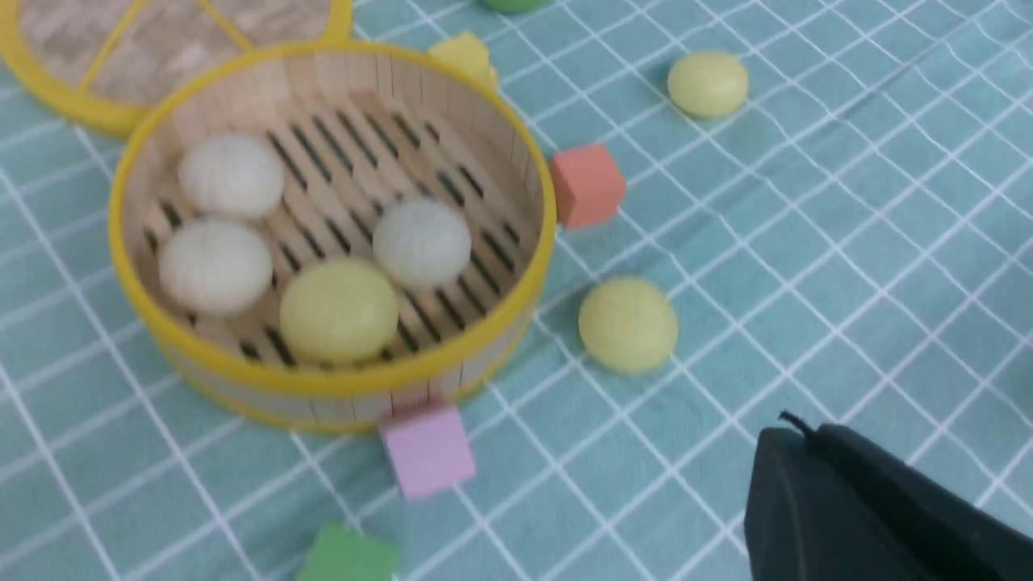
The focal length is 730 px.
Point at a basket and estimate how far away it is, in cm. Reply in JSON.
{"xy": [338, 385], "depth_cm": 32.3}
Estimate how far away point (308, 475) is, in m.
0.358
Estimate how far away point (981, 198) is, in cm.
52.3
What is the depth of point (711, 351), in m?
0.428
